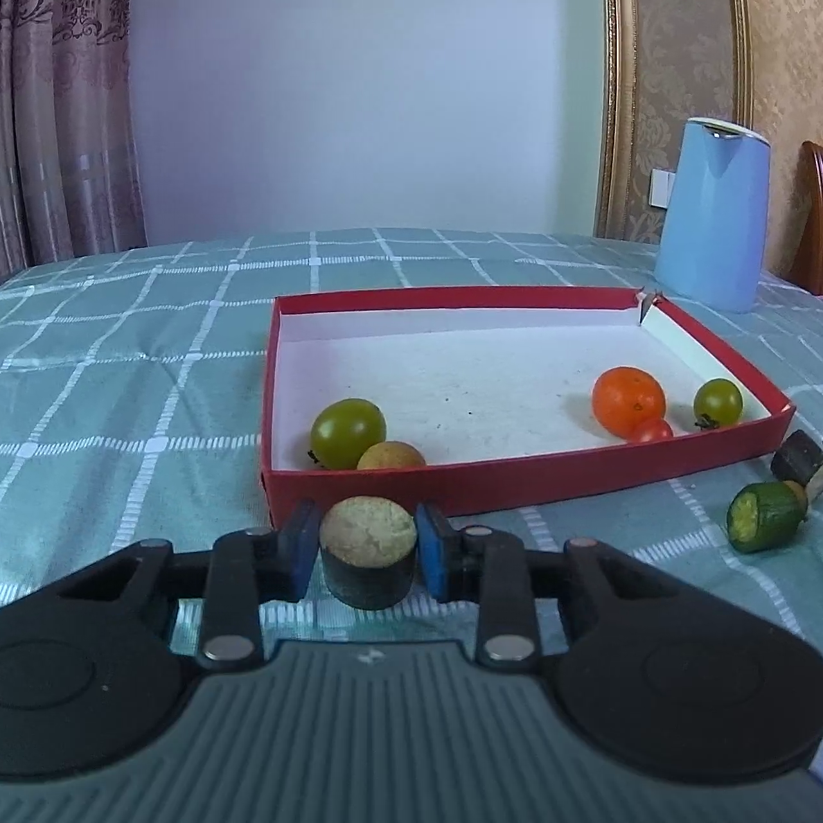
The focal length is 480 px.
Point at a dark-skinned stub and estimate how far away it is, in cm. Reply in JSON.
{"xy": [368, 557], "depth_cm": 12.3}
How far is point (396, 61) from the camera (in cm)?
93.2
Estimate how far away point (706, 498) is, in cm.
20.0
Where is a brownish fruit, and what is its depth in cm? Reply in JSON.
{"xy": [390, 455], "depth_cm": 19.0}
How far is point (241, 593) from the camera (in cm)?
7.6
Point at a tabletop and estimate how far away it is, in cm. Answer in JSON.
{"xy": [63, 406], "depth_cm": 26.6}
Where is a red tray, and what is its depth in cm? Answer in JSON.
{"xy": [513, 486], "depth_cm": 18.8}
